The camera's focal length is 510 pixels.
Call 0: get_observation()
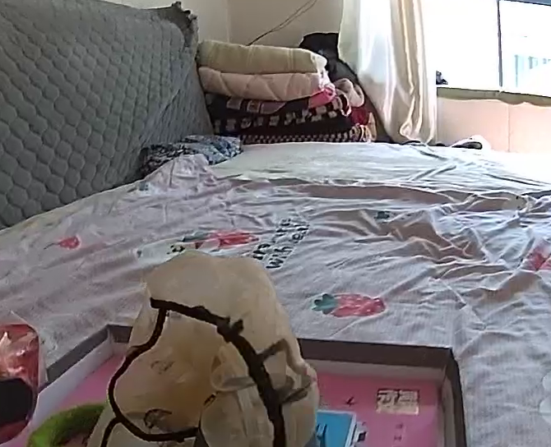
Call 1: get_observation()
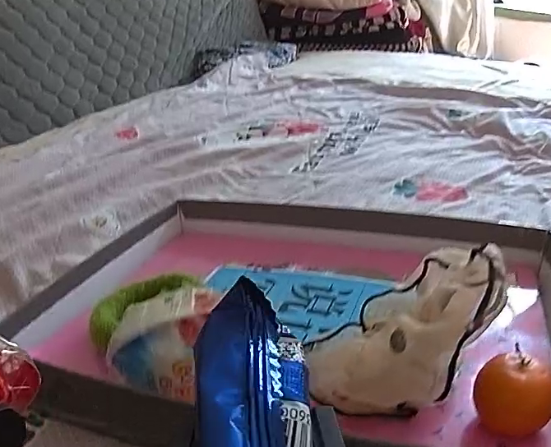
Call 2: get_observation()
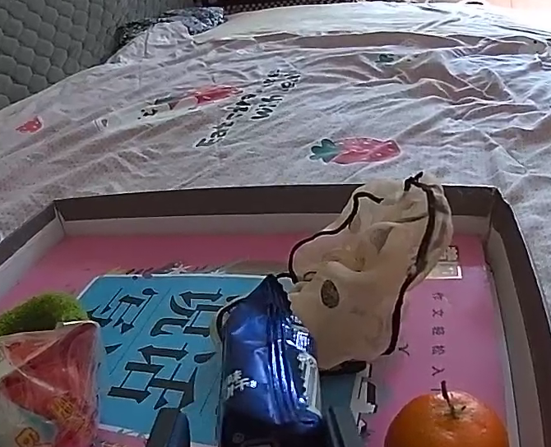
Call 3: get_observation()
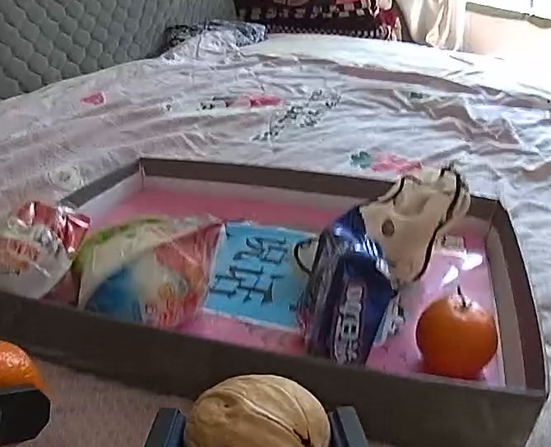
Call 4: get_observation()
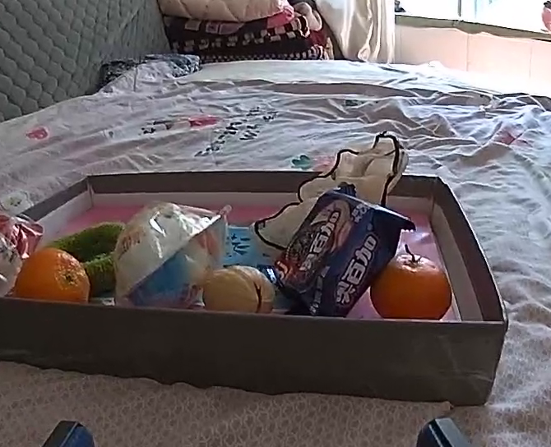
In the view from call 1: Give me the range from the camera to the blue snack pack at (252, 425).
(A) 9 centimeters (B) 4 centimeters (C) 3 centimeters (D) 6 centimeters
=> A
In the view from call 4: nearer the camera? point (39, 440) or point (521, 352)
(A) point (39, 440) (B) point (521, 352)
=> A
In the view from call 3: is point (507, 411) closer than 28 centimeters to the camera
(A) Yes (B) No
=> A
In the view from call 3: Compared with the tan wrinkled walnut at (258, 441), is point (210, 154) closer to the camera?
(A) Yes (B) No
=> B
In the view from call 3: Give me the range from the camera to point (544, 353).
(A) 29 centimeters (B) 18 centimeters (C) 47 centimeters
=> B
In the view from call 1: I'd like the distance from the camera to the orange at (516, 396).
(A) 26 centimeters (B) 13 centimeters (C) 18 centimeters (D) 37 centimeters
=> C
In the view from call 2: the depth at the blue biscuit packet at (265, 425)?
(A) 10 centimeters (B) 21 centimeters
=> A
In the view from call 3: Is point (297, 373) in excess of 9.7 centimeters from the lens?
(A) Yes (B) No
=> A
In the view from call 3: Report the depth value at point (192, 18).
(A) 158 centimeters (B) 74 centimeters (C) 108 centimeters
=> A
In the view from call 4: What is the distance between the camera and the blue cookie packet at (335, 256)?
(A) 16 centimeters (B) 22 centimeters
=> B
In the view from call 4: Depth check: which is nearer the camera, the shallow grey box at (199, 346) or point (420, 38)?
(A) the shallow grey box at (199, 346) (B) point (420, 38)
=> A
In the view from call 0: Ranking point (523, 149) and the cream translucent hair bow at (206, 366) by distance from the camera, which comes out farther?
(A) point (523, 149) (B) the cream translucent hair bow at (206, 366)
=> A
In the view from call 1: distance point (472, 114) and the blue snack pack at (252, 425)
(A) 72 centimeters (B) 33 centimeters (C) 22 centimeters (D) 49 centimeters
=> A
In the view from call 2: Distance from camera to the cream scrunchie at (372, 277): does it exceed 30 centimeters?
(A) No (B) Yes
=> A
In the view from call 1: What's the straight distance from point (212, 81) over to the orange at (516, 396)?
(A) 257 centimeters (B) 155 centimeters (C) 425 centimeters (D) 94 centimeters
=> D
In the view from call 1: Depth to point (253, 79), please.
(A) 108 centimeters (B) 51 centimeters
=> A
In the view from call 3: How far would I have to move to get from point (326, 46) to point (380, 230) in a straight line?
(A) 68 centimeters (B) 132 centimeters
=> B
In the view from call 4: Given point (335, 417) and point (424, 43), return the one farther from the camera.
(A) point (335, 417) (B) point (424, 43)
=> B
